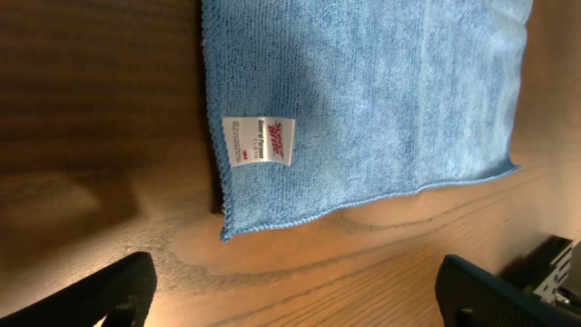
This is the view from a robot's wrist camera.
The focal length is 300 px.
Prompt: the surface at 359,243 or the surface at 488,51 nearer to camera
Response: the surface at 359,243

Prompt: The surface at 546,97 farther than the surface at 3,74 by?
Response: 25.5 centimeters

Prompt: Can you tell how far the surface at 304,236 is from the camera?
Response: 16.3 centimeters

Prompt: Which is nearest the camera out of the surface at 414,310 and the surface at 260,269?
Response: the surface at 260,269

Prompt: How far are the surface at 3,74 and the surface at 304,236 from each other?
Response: 13.7 centimeters

